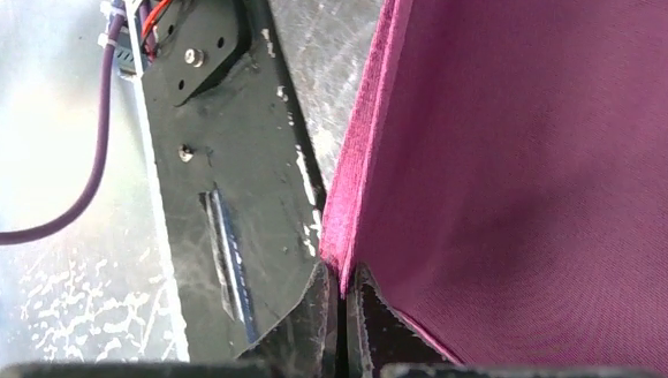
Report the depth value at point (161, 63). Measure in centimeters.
Depth: 31.5 centimeters.
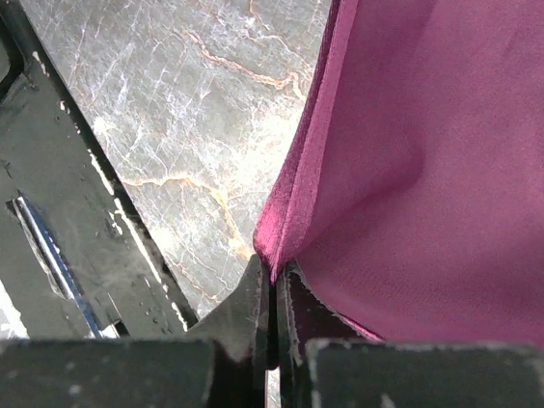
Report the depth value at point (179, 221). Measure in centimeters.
Depth: 22.1 centimeters.
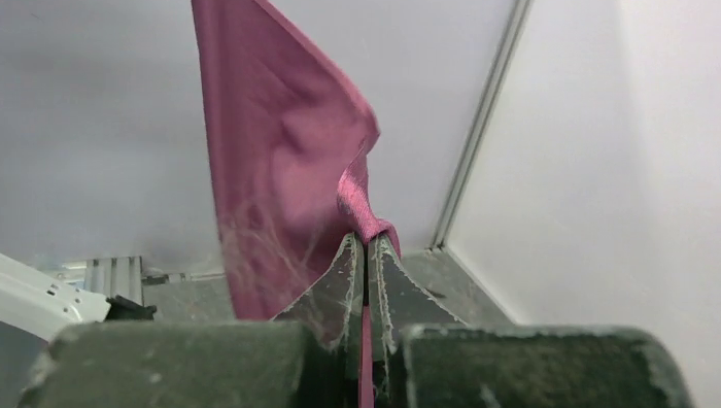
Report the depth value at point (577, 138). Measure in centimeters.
Depth: 84.0 centimeters.
